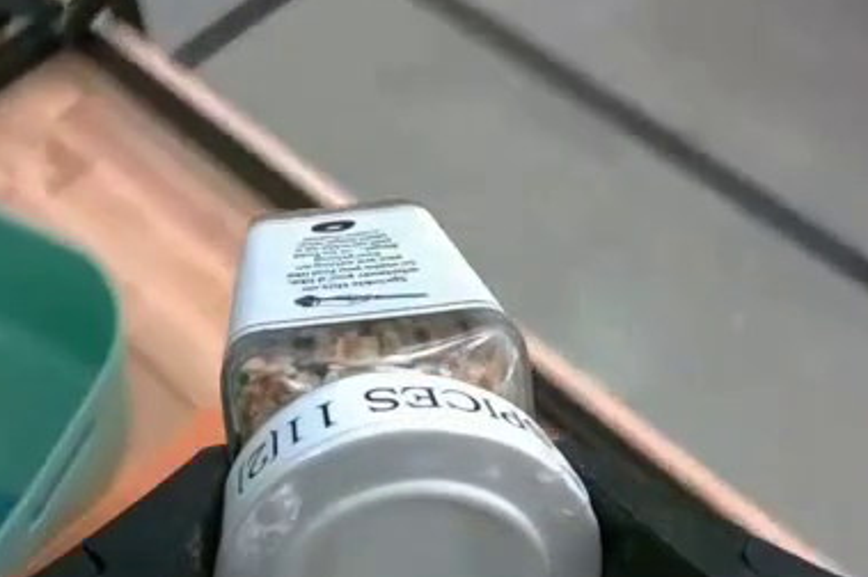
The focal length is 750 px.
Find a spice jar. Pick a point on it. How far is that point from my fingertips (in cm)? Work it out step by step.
Where the fingertips would meet: pixel (409, 486), depth ≈ 10.9 cm
Spice jar: pixel (408, 557), depth ≈ 8.4 cm
Ahead = object depth - fingertip depth = 8.4 - 10.9 = -2.5 cm
Right of the fingertips ≈ -0.2 cm
Down from the fingertips ≈ 0.4 cm
Straight-line distance = √(ahead² + right² + down²) = √((-2.5)² + (-0.2)² + 0.4²) = 2.5 cm
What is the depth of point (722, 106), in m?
1.79
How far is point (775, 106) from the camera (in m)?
1.80
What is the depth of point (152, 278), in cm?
49.7
